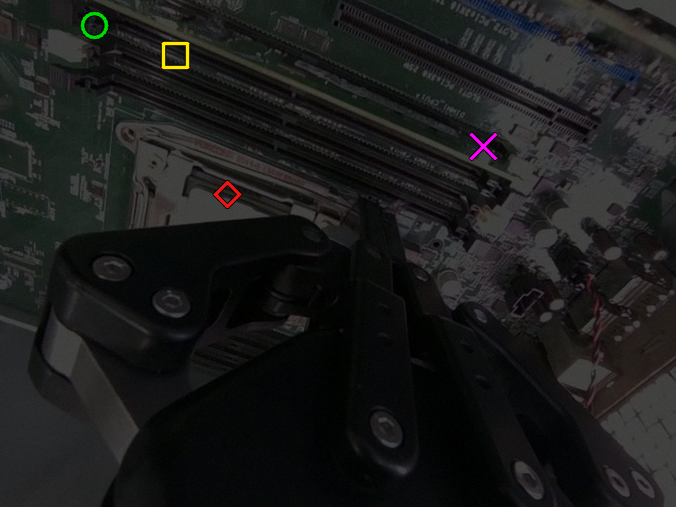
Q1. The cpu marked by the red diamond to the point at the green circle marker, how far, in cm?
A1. Approximately 6.6 centimeters.

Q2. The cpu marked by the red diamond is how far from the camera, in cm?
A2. Maybe 16.1 centimeters.

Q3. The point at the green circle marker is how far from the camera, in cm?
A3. It's roughly 12.3 centimeters from the lens.

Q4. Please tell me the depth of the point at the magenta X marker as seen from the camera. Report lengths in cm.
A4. 13.9 centimeters, roughly.

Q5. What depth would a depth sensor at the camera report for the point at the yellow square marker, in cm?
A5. Maybe 13.6 centimeters.

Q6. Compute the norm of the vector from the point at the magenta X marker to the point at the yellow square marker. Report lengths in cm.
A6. roughly 10.6 centimeters

